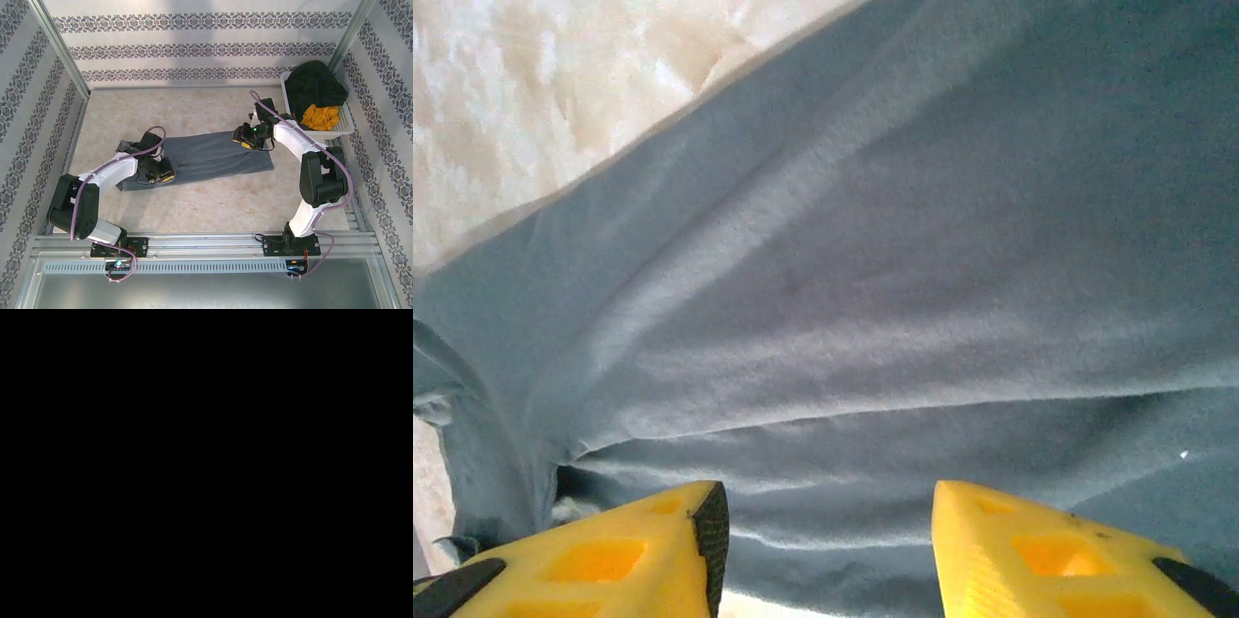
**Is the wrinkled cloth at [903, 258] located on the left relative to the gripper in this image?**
no

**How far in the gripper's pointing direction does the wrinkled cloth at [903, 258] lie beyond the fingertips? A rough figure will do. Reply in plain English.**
9 centimeters or so.

